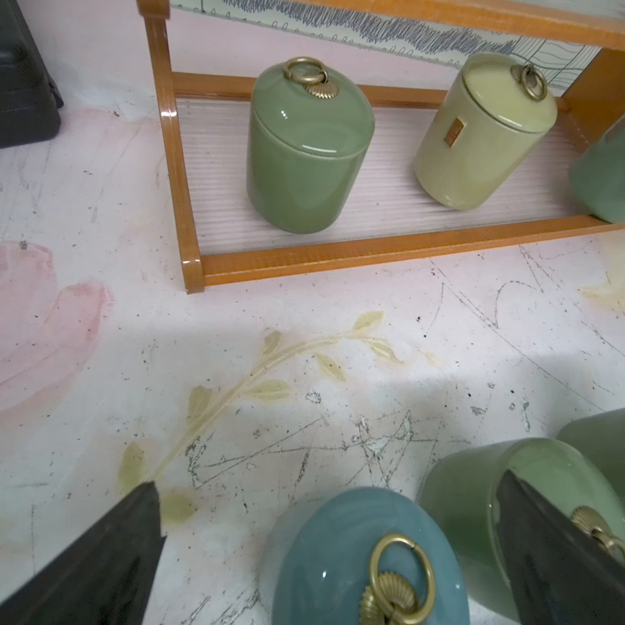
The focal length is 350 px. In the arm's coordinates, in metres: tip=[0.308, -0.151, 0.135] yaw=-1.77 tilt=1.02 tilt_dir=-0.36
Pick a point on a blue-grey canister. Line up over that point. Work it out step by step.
Blue-grey canister: pixel (358, 547)
Where the gripper would land: (276, 512)
Error right in the image ~ 0.020 m
Error up in the image ~ -0.012 m
Image right, in the arm's axes = (cos(yaw), sin(yaw)) = (cos(-1.77), sin(-1.77)) = (-0.198, -0.980)
Image up, in the arm's axes = (-sin(yaw), cos(yaw)) = (0.980, -0.198)
Move = error right * image right + error up * image up = 0.020 * (-0.198, -0.980) + (-0.012) * (0.980, -0.198) = (-0.016, -0.017) m
Goal = tip + move = (0.308, -0.151) + (-0.016, -0.017) = (0.292, -0.168) m
Length of the move = sqrt((-0.016)**2 + (-0.017)**2) = 0.023 m
Lined up before moving (within 0.02 m)? 0.023 >= 0.02, so no
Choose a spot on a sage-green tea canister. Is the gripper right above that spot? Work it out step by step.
Sage-green tea canister: pixel (611, 167)
Where the gripper would land: (276, 512)
Error right in the image ~ 0.280 m
Error up in the image ~ 0.260 m
Image right, in the arm's axes = (cos(yaw), sin(yaw)) = (cos(-1.77), sin(-1.77)) = (-0.198, -0.980)
Image up, in the arm's axes = (-sin(yaw), cos(yaw)) = (0.980, -0.198)
Move = error right * image right + error up * image up = 0.280 * (-0.198, -0.980) + 0.260 * (0.980, -0.198) = (0.199, -0.326) m
Goal = tip + move = (0.308, -0.151) + (0.199, -0.326) = (0.507, -0.477) m
Length of the move = sqrt(0.199**2 + (-0.326)**2) = 0.382 m
Lined up (within 0.02 m)? 0.382 >= 0.02, so no
